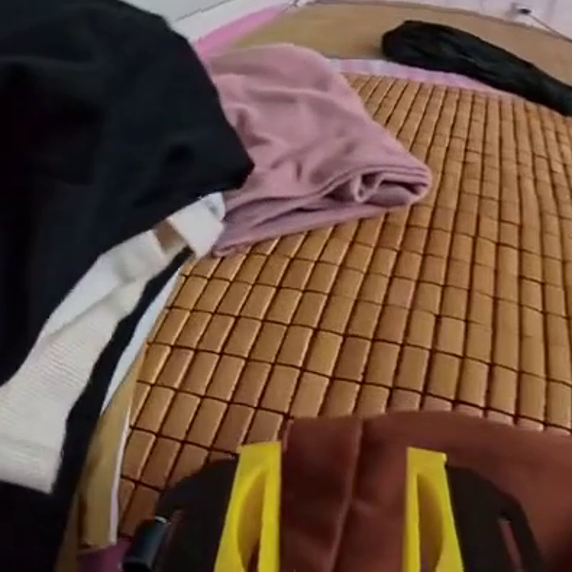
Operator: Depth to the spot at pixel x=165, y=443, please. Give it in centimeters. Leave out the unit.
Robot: 34.3
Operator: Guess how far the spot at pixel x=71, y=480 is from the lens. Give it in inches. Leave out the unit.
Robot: 8.9
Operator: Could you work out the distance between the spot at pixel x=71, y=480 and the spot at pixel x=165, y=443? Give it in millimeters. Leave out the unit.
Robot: 122
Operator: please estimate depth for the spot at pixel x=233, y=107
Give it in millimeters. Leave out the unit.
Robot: 588
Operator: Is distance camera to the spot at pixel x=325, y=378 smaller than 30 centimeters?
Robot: No.
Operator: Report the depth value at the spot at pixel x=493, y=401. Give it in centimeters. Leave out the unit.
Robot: 32.2
